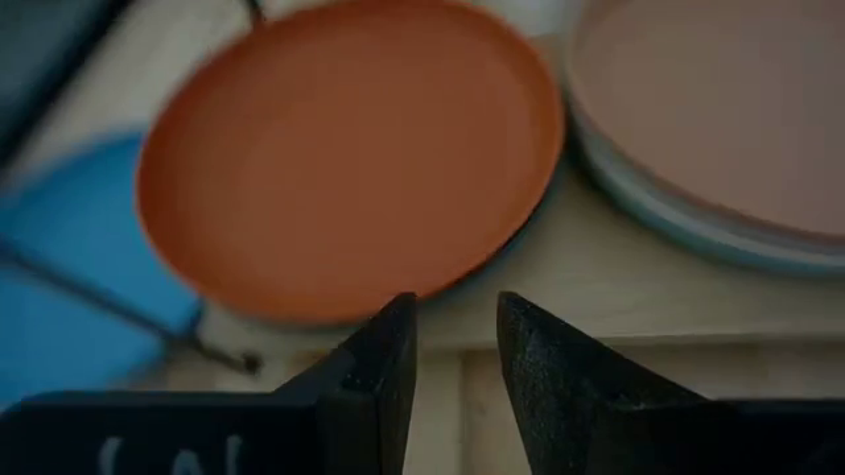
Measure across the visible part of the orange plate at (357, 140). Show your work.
True size ≈ 19.4 cm
Edge pixels: (146, 228), (556, 88)
Size in the image = √((556 − 146)² + (228 − 88)²) = 433 px
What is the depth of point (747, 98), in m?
0.202
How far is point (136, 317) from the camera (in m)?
0.169
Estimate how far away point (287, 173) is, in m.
0.219
